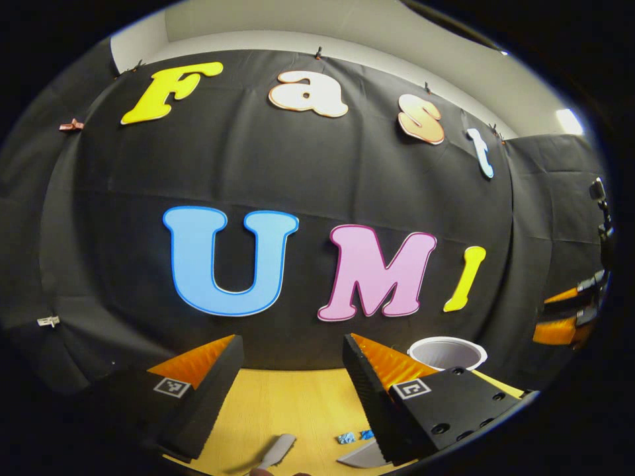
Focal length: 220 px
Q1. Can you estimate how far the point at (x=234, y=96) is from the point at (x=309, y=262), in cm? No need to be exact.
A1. The distance is about 50 centimeters.

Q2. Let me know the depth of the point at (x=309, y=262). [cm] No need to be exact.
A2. Depth: 45 centimeters.

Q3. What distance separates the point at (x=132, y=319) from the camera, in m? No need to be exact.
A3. Roughly 0.37 meters from the viewpoint.

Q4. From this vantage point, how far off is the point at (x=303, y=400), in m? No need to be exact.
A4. I'd say 0.44 meters.

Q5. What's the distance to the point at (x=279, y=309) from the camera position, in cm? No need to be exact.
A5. 46 centimeters from the camera.

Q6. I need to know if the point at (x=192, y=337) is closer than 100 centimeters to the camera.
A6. Yep.

